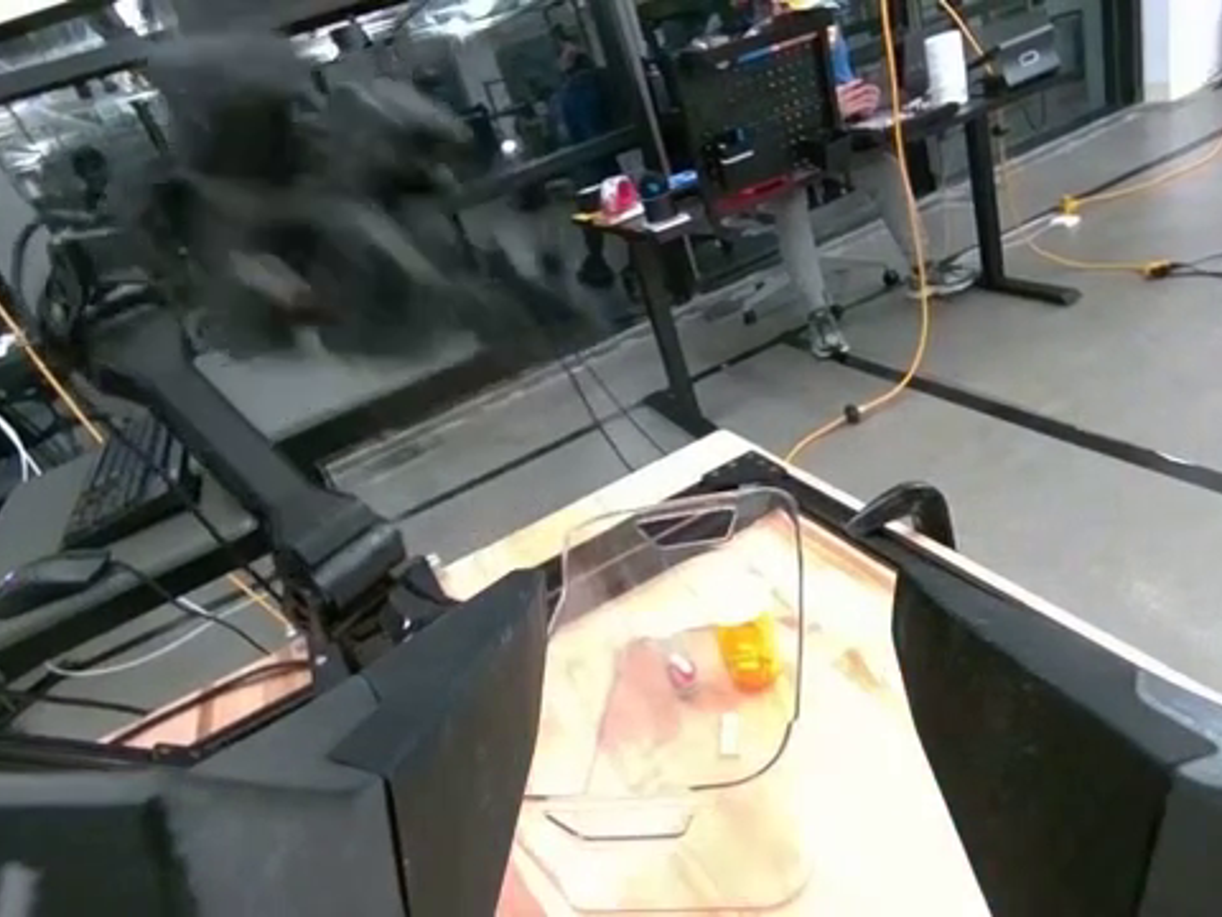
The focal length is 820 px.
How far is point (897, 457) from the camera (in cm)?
235.6
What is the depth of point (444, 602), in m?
0.66
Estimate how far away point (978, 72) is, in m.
2.69
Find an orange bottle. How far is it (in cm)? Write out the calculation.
Position in the image: (747, 640)
Opposite edges: (743, 623), (760, 690)
Span in the image = √((760 - 743)² + (690 - 623)²) = 69 px
Real span ≈ 4.7 cm
Distance = focal length · real span / span in the image = 820 · 4.7 / 69 = 55.9 cm
